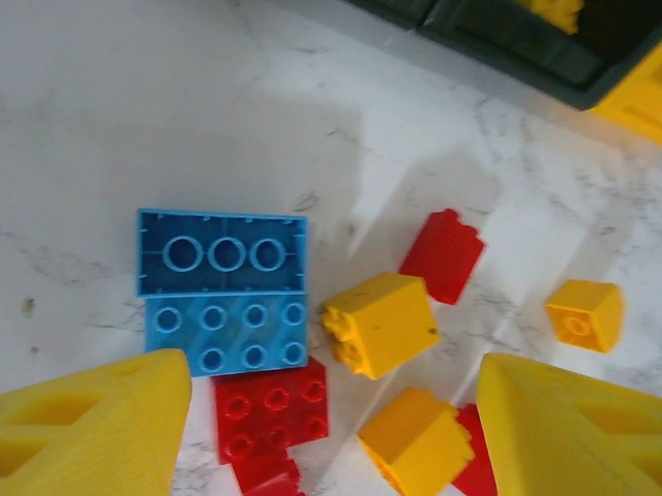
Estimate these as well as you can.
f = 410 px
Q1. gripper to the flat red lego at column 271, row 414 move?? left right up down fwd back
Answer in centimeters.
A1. left: 2.5, down: 6.7, forward: 4.0

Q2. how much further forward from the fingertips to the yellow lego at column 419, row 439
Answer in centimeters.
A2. 4.7

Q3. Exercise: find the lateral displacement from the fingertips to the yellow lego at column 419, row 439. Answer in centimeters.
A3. right: 3.9

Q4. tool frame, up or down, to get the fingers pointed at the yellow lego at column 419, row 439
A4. down

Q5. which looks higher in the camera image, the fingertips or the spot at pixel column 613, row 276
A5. the spot at pixel column 613, row 276

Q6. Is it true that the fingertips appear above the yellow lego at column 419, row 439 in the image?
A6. yes

